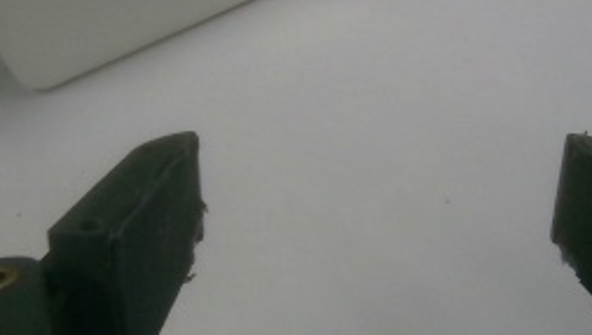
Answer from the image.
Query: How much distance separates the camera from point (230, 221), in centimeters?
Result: Roughly 25.1 centimeters.
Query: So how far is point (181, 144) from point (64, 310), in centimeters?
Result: Roughly 3.2 centimeters.
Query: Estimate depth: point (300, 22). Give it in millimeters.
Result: Roughly 388 millimeters.
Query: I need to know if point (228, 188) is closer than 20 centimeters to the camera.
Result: No.
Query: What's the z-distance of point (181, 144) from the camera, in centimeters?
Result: Roughly 8.8 centimeters.
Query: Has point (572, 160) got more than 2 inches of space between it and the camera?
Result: Yes.
